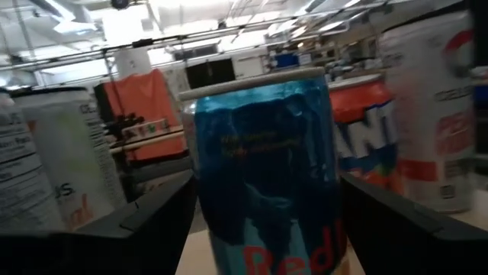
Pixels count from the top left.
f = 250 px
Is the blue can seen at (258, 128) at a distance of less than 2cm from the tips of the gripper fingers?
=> no
